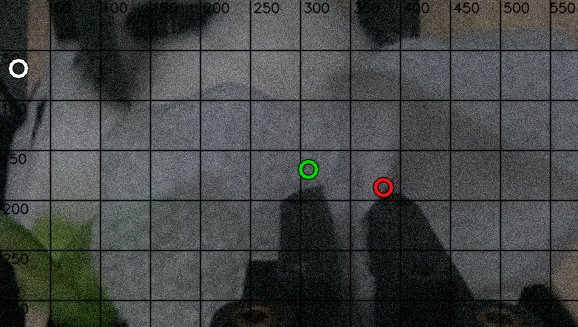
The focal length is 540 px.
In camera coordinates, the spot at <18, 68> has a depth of 105.8cm.
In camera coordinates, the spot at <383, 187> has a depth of 10.7cm.
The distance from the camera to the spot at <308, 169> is 11.3cm.
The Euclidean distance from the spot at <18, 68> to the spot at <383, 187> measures 111.2cm.
